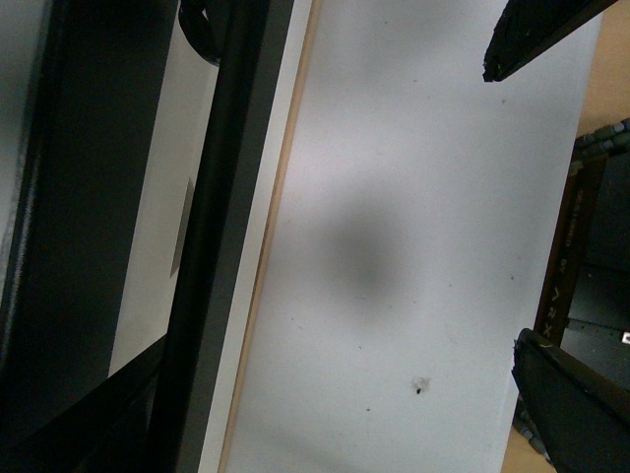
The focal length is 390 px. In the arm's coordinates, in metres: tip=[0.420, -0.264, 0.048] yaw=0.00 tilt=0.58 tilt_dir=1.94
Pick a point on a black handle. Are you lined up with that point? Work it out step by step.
Black handle: pixel (229, 217)
Where the gripper would land: (377, 282)
Offset right in the picture: about -0.018 m
Offset up in the picture: about 0.025 m
Picture right, in the arm's axes = (cos(yaw), sin(yaw)) = (cos(0.00), sin(0.00)) = (1.000, 0.000)
Picture up, in the arm's axes = (-sin(yaw), cos(yaw)) = (0.000, 1.000)
Move = offset right * picture right + offset up * picture up = -0.018 * (1.000, 0.000) + 0.025 * (0.000, 1.000) = (-0.018, 0.025) m
Target = tip + move = (0.420, -0.264) + (-0.018, 0.025) = (0.402, -0.239) m
Distance to move = sqrt((-0.018)^2 + 0.025^2) = 0.031 m
Lined up (within 0.02 m)? 0.031 >= 0.02, so no
